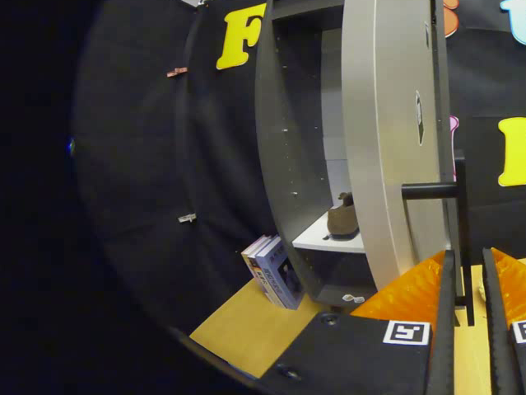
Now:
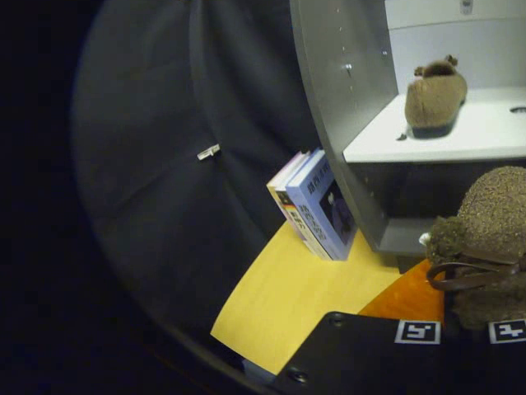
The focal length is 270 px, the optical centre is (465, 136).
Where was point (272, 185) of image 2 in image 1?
[244, 253]
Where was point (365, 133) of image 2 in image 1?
[308, 230]
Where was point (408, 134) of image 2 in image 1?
[329, 237]
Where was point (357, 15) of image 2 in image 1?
[301, 151]
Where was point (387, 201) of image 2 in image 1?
[322, 273]
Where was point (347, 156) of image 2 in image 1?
[294, 243]
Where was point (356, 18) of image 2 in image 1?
[300, 153]
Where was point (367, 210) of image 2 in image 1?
[309, 278]
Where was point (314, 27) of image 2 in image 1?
[274, 166]
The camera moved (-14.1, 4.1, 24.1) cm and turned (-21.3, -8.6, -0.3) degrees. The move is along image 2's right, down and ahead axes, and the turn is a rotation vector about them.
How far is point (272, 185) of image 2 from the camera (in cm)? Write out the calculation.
In image 1: (244, 253)
Lens distortion: too large to triangulate
Estimated depth ≈ 40.0 cm
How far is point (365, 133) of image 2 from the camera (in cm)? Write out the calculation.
In image 1: (308, 230)
Lens distortion: too large to triangulate
Estimated depth ≈ 38.4 cm
